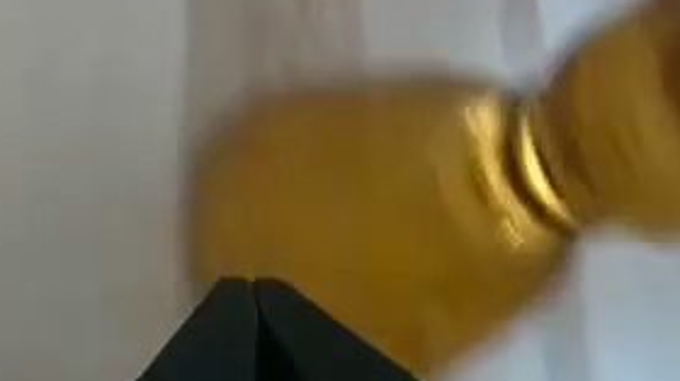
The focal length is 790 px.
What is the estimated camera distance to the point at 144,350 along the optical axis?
15.2 cm

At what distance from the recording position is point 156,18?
176 mm

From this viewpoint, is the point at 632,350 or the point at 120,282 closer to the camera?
the point at 120,282

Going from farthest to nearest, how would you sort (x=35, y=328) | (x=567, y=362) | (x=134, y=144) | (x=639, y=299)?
(x=639, y=299) → (x=567, y=362) → (x=134, y=144) → (x=35, y=328)

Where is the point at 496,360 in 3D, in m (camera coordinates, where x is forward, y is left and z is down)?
(0.200, -0.036, 0.041)

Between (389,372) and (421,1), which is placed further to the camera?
(421,1)

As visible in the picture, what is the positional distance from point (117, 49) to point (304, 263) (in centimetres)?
6.2

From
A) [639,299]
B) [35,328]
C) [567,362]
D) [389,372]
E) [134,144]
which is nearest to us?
[389,372]

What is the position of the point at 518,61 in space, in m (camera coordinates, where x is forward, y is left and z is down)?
(0.237, -0.049, -0.037)

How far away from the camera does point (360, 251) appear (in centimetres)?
16.6

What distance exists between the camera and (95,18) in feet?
0.549

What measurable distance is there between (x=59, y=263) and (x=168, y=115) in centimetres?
4.2

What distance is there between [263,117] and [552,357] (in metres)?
0.095

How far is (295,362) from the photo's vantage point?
8.0 centimetres

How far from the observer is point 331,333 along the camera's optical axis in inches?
3.49

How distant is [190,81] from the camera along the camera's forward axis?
0.577 feet

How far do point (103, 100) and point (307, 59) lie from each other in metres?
0.055

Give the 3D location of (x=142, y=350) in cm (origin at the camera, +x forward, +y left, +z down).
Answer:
(15.2, 3.9, 3.2)

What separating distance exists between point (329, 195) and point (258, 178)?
1.6 cm

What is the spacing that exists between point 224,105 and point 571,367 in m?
0.110

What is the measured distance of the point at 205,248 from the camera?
166mm

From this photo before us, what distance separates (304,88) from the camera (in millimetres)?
193

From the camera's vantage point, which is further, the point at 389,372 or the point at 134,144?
the point at 134,144
